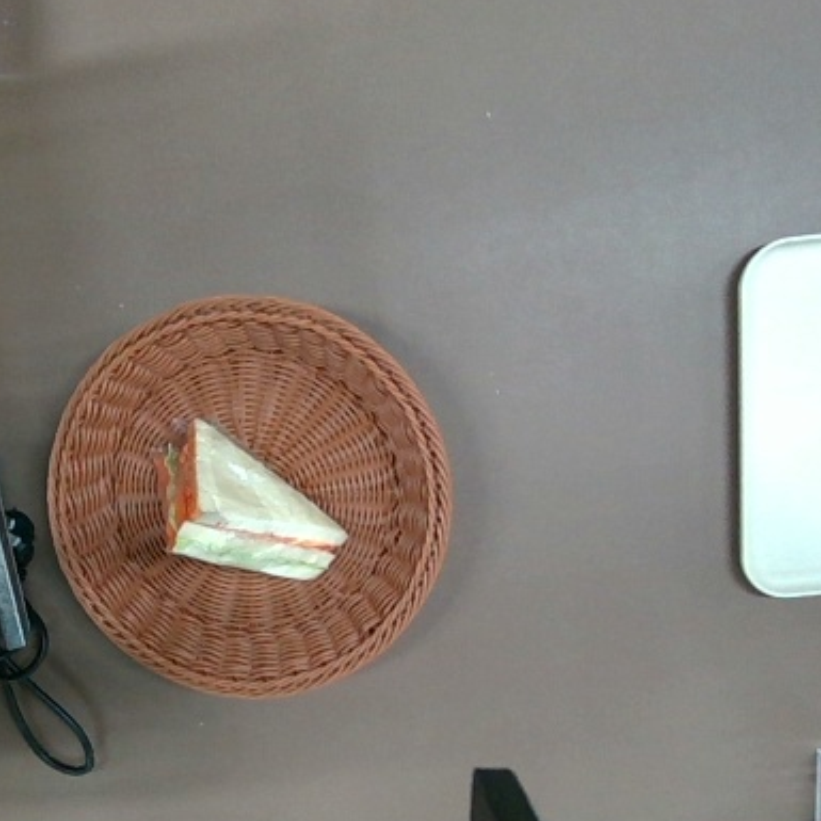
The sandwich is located thirty-seven centimetres from the end effector's fingertips.
